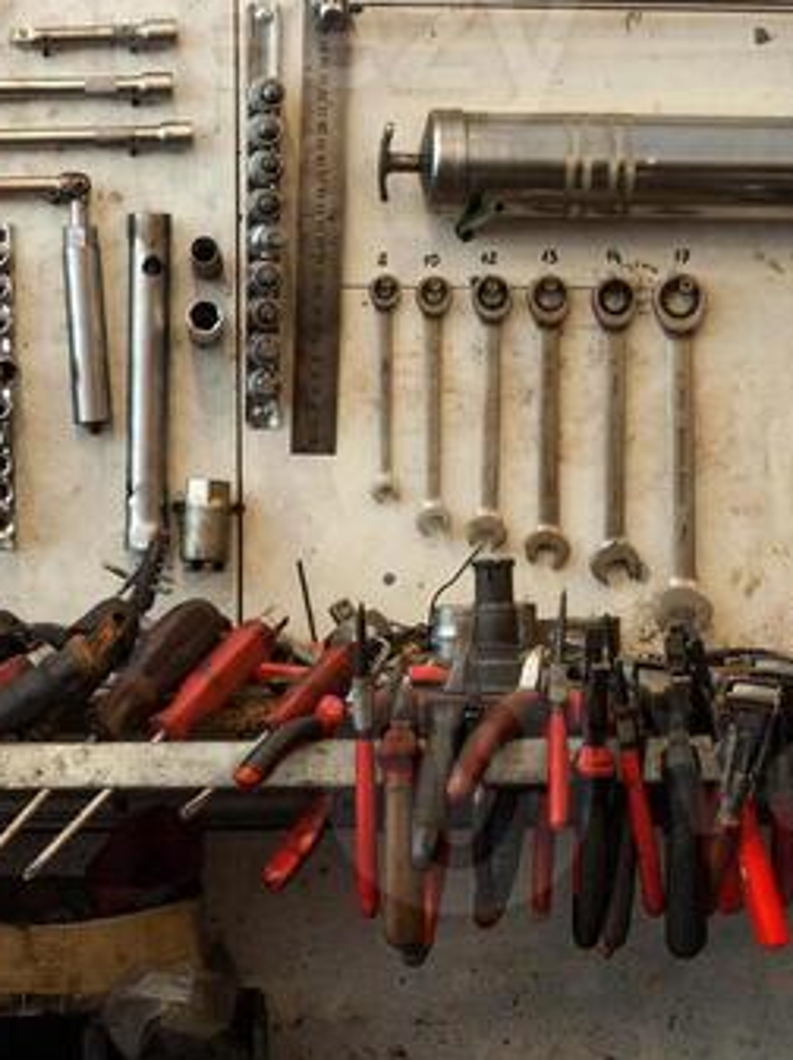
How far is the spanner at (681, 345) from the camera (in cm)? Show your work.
Opposite edges: (681, 267), (681, 622)
True size ≈ 26.1 cm
Size in the image = 622 - 267 = 355 px
Focal length ≈ 2960 px
Distance from the camera = focal length · true size / size in the image = 2960 · 26.1 / 355 = 217.6 cm
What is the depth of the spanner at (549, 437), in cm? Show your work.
Opposite edges: (549, 270), (547, 565)
True size ≈ 21.6 cm
Size in the image = √((549 - 547)² + (565 - 270)²) = 295 px
Distance from the camera = focal length · true size / size in the image = 2960 · 21.6 / 295 = 216.7 cm
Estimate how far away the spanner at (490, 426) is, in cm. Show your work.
Opposite edges: (490, 268), (488, 550)
True size ≈ 20.7 cm
Size in the image = √((490 - 488)² + (550 - 268)²) = 282 px
Distance from the camera = focal length · true size / size in the image = 2960 · 20.7 / 282 = 217.3 cm
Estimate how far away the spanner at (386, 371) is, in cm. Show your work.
Opposite edges: (384, 267), (384, 502)
True size ≈ 17.3 cm
Size in the image = 502 - 267 = 235 px
Distance from the camera = focal length · true size / size in the image = 2960 · 17.3 / 235 = 217.9 cm
